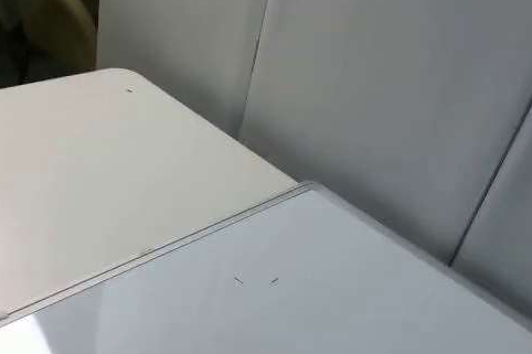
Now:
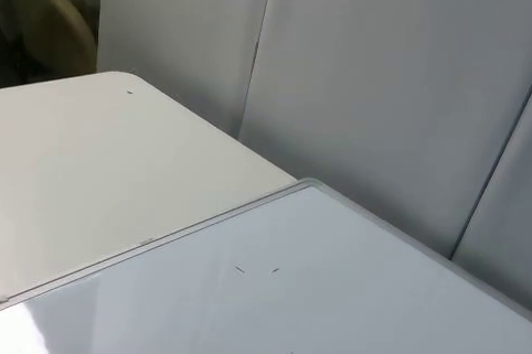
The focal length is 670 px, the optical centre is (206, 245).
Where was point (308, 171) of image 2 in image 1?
[309, 173]
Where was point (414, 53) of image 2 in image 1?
[416, 58]
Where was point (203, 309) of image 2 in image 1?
[203, 321]
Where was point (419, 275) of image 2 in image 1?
[419, 282]
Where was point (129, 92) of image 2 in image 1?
[130, 90]
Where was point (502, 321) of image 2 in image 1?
[501, 330]
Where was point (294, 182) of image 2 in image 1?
[294, 185]
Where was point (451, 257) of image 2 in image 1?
[451, 264]
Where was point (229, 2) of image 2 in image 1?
[229, 1]
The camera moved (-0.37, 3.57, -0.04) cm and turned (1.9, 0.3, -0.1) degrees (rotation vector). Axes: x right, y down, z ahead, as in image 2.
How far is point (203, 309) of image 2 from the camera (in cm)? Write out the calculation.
Same point in image 1: (203, 321)
Lens distortion: small
Corrected for the turn = (203, 321) rotated by (-1.9, -0.3, 0.1) degrees = (199, 344)
Shift in y = 344 - 309 = 35 px
Pixels from centre = 344 - 245 = 99 px
Depth = (focal length * move down - pixels from centre * move ahead) / shift = (670 * 3.57 - 99 * (-0.04)) / 35 = (2391.9 - (-3.96)) / 35 = 2395.86 / 35 = 68.5 cm
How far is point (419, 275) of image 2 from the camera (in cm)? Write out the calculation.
Same point in image 1: (419, 282)
Lens distortion: small
Corrected for the turn = (419, 282) rotated by (-1.9, -0.3, 0.1) degrees = (416, 305)
Shift in y = 305 - 275 = 30 px
Pixels from centre = 305 - 245 = 60 px
Depth = (focal length * move down - pixels from centre * move ahead) / shift = (670 * 3.57 - 60 * (-0.04)) / 30 = (2391.9 - (-2.4)) / 30 = 2394.3 / 30 = 79.8 cm
